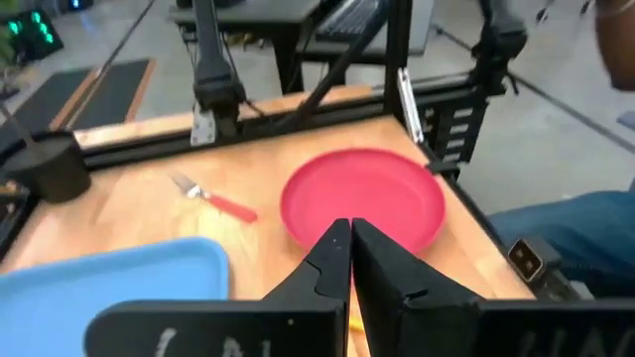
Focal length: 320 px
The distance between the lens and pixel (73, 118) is 2.5 meters.
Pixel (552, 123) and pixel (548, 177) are 0.6 meters apart.
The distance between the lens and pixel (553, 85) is 2.4 meters.
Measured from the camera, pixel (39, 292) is 0.4 meters away.
